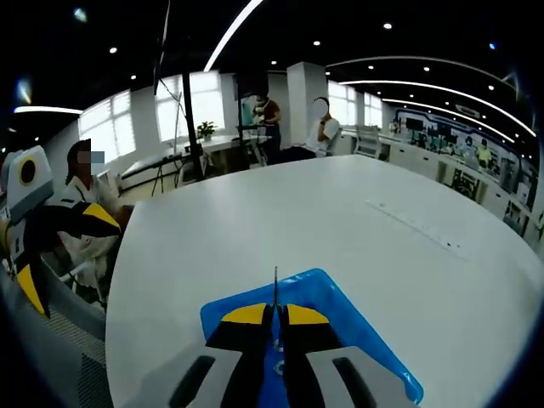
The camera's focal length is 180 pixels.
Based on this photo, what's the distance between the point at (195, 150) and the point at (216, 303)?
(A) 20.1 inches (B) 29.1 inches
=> B
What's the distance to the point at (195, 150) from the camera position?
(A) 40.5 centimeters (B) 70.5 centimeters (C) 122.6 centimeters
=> B
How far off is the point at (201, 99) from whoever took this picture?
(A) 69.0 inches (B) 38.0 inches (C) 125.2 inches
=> C
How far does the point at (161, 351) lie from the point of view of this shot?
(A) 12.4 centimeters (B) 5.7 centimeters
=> A
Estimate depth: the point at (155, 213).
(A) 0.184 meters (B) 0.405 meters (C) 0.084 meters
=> B
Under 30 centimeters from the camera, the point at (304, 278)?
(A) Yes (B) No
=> A
